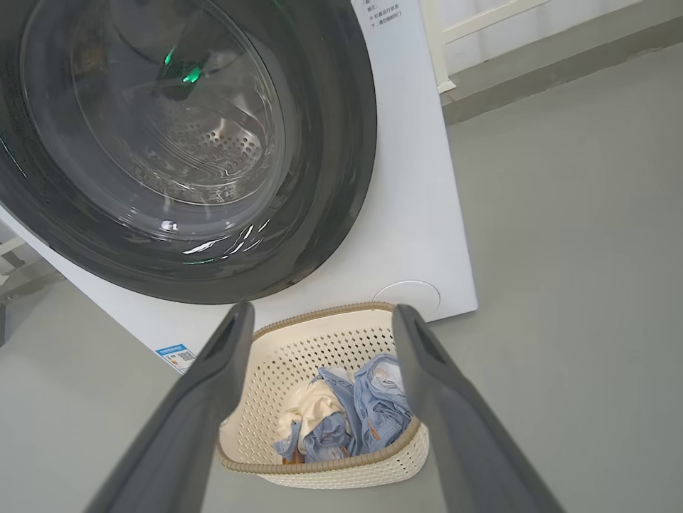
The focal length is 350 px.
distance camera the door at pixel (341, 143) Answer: 357 mm
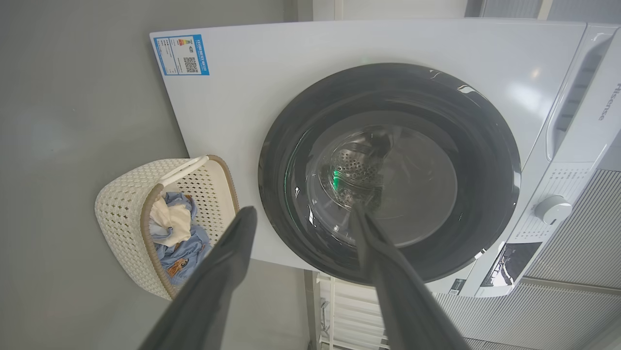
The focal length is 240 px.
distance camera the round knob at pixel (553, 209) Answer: 394 mm
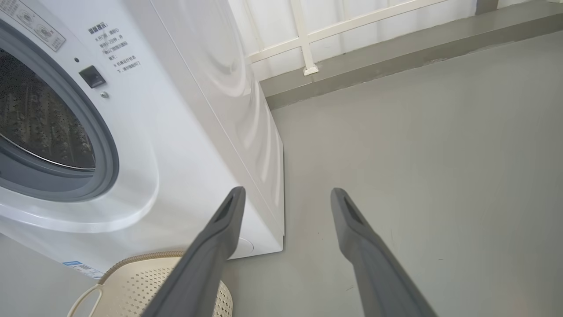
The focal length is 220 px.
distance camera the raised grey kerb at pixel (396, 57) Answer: 901 mm
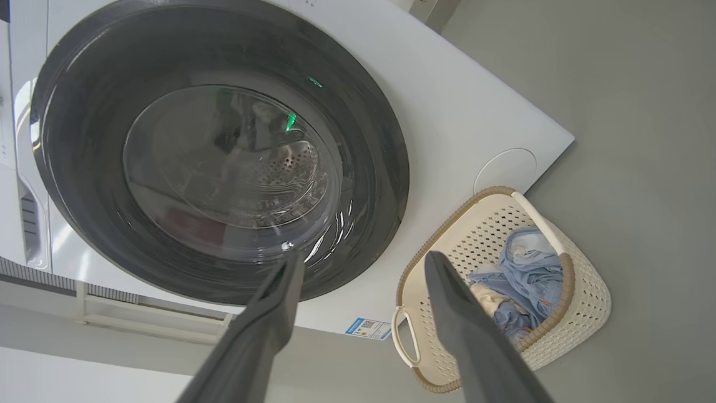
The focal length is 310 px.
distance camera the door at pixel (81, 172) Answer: 366 mm
